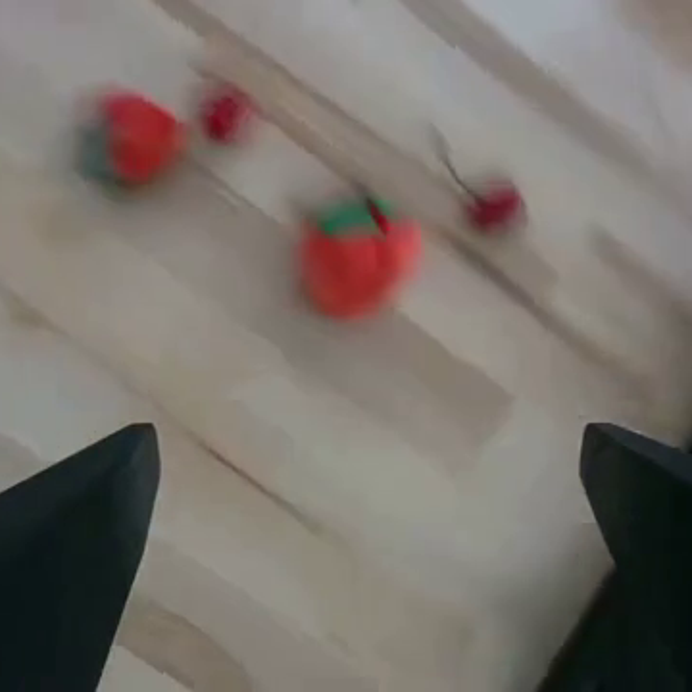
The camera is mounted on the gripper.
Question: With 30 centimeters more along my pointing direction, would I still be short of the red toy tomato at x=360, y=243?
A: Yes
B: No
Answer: B

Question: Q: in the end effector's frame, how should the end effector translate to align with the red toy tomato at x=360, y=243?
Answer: 0.0 centimeters left / 0.9 centimeters up

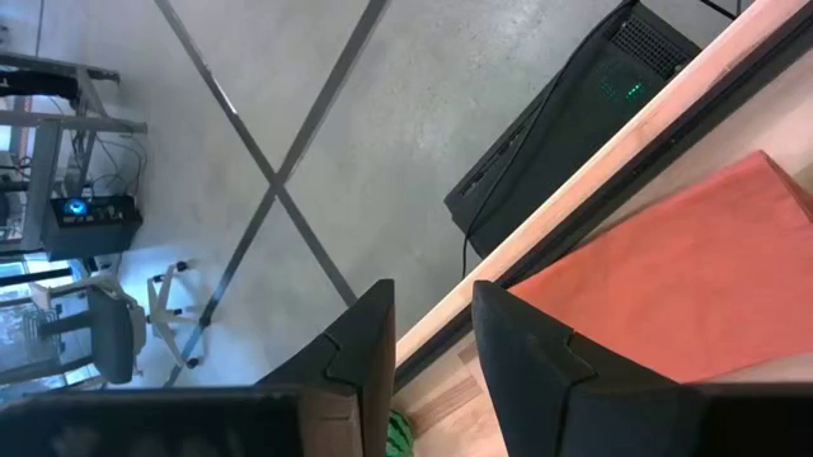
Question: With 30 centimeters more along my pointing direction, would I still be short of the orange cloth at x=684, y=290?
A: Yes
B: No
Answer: B

